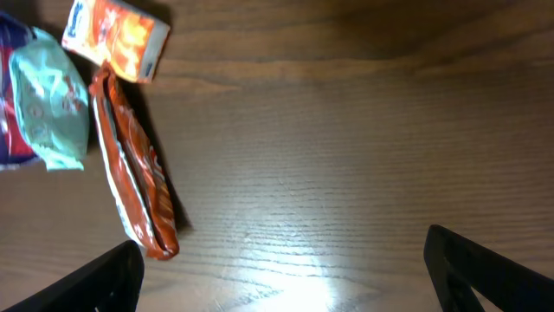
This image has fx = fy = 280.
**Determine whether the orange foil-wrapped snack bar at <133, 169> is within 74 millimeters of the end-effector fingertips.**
no

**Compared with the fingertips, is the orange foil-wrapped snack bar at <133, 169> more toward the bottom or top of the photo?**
top

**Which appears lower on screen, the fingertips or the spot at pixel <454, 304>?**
the spot at pixel <454, 304>

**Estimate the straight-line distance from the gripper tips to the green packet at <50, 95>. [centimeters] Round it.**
25 centimeters

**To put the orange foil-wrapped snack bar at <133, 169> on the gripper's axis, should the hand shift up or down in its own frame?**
down

